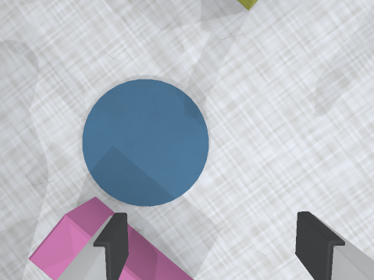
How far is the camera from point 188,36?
0.605ft

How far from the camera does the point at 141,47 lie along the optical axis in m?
0.186

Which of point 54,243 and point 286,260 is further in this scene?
point 286,260

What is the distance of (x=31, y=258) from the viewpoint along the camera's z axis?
14.4cm

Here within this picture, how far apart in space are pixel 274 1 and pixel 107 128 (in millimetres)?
146

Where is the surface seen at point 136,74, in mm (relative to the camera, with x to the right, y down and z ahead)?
(-36, -47, 186)

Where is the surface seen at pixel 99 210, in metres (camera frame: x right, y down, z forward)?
(-0.059, 0.048, 0.174)

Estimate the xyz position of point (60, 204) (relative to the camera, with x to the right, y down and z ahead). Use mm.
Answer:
(-93, 47, 190)

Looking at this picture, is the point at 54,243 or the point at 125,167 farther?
the point at 125,167

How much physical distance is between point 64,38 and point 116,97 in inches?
2.31

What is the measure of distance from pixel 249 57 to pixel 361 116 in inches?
3.47

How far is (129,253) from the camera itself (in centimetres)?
15.7

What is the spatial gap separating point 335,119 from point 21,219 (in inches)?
9.36

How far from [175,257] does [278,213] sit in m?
0.081

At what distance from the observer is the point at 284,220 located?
0.183 meters

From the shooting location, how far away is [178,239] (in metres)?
0.186

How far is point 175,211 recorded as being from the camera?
0.611ft

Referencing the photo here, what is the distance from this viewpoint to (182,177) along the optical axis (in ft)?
0.596

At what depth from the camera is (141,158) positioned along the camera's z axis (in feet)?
0.600

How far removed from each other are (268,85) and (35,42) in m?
0.170
